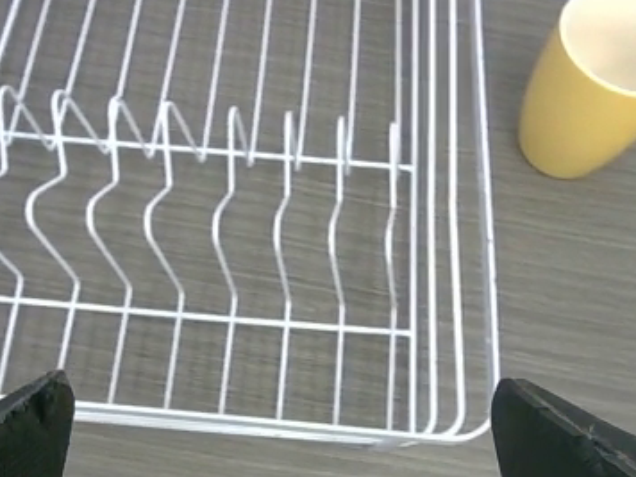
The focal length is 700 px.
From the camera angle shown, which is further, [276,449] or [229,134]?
[229,134]

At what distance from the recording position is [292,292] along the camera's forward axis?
0.422 m

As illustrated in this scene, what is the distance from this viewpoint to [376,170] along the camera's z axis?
0.467 metres

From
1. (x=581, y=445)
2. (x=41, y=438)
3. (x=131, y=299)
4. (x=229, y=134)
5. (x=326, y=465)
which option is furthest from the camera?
(x=229, y=134)

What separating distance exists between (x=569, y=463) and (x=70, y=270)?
1.118ft

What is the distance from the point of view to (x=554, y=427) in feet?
0.380

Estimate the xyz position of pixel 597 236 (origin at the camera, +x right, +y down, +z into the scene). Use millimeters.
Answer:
(181, -1, 460)

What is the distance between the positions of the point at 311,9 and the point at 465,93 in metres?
0.127

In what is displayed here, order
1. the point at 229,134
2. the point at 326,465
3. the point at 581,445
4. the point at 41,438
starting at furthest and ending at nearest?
the point at 229,134 > the point at 326,465 > the point at 41,438 > the point at 581,445

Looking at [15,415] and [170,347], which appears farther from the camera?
[170,347]

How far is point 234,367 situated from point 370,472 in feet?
0.317

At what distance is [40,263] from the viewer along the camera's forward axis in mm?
415

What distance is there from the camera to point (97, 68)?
48.3 centimetres

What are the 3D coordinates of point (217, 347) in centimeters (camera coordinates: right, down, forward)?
(-5.8, 6.3, 40.1)

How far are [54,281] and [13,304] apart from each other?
0.087 feet

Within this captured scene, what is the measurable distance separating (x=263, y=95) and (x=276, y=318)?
16.2cm

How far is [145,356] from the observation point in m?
0.394

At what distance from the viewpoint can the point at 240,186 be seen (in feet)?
1.485

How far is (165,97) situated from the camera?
1.569 feet

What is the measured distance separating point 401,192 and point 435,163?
0.033 meters

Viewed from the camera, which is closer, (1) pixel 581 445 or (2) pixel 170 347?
(1) pixel 581 445

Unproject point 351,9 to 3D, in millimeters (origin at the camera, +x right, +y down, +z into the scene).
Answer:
(24, -165, 529)

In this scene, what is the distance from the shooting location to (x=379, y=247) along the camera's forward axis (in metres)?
0.441
